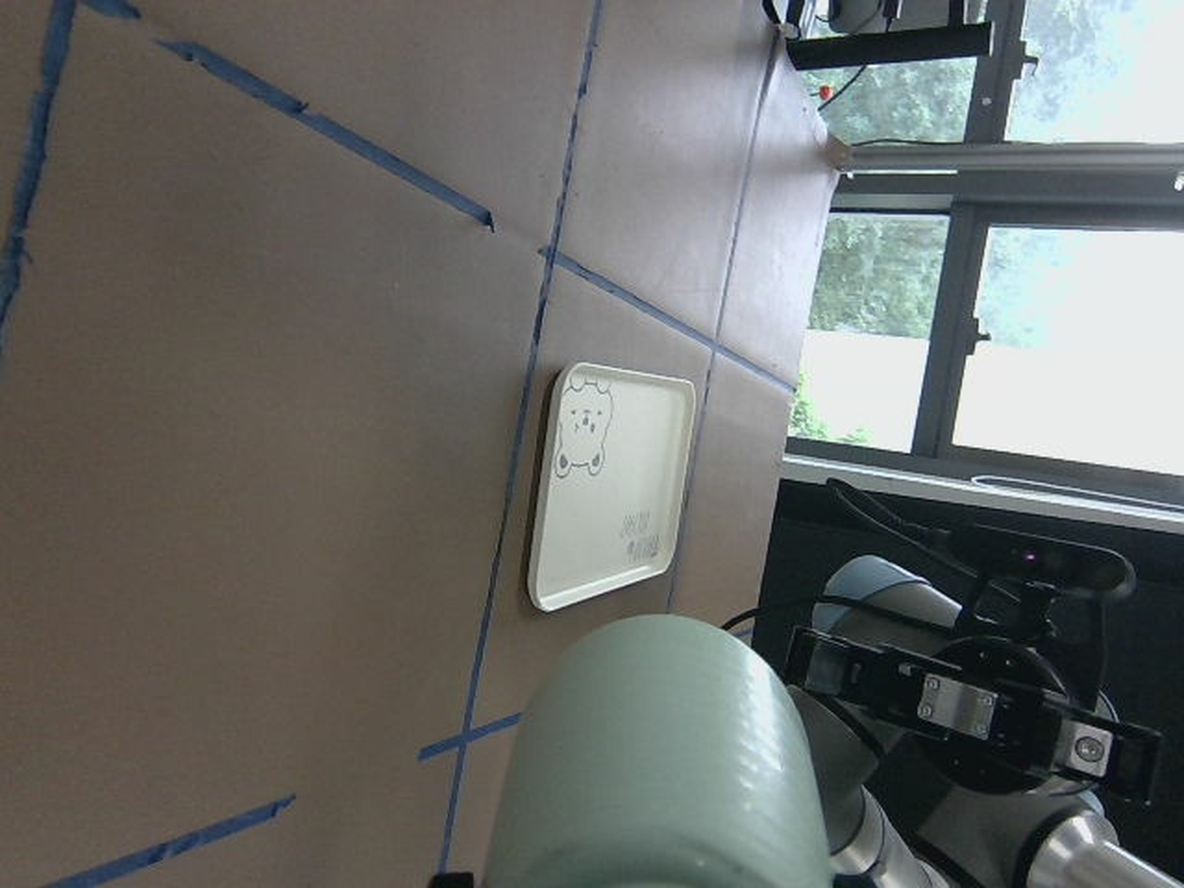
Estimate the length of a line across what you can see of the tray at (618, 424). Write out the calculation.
Real size ≈ 22.4 cm
Edge pixels: (596, 594), (627, 371)
Size in pixels = √((627 − 596)² + (594 − 371)²) = 225 px
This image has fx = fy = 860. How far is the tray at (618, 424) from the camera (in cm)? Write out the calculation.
Depth = focal length × real size / size in pixels = 860 × 22.4 / 225 = 85.6 cm
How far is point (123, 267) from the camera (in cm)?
38.5
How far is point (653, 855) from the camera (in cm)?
12.7
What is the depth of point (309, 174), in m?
0.470
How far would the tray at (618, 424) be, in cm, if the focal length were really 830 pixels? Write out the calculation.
Depth = focal length × real size / size in pixels = 830 × 22.4 / 225 = 82.6 cm
